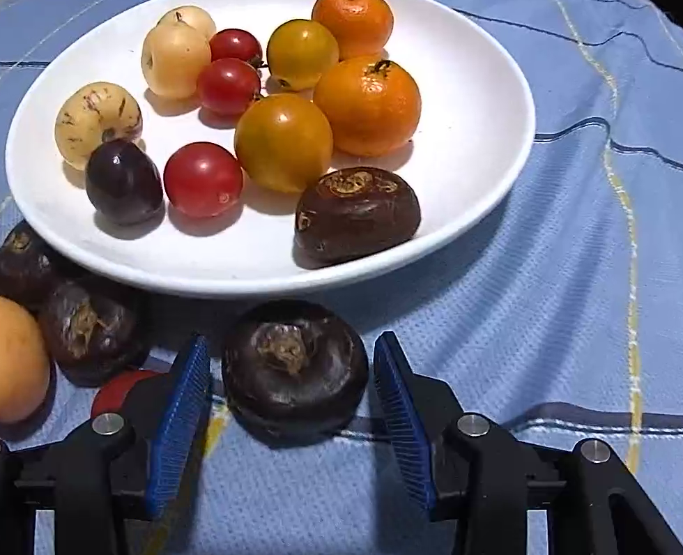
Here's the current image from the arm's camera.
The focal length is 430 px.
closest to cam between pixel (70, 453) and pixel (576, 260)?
Going with pixel (70, 453).
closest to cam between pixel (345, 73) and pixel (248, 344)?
Going with pixel (248, 344).
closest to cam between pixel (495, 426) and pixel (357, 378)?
Going with pixel (495, 426).
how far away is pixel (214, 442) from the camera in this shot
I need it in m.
Looks like 0.124 m.
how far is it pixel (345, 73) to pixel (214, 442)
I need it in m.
About 0.144 m apart.
